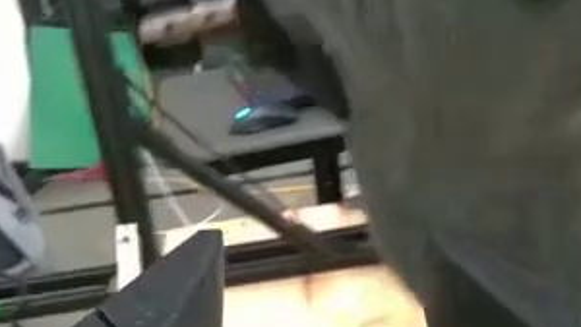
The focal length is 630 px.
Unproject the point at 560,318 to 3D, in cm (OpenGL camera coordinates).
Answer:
(3.1, -1.8, -7.4)

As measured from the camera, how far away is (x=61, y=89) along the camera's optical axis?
3.58 m

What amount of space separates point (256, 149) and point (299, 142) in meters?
0.08

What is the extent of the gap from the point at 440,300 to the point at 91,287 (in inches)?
31.75

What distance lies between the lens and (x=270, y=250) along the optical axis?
834 mm

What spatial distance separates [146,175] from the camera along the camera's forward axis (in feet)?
2.48

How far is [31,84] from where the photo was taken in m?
3.62

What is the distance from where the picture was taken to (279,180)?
3.612 ft

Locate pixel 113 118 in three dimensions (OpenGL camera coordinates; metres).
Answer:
(-0.202, 0.051, -0.711)

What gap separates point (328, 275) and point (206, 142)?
43.9 centimetres

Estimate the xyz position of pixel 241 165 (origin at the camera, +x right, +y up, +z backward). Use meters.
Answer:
(-0.088, -0.002, -1.108)

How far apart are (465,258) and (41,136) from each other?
388.6 centimetres

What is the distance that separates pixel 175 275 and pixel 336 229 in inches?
30.97

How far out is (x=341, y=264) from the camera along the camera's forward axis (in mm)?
800

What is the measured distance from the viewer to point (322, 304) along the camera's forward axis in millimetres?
740

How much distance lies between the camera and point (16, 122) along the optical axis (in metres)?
3.66

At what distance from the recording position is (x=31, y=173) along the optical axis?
3.74 m

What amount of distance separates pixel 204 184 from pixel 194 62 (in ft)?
1.41
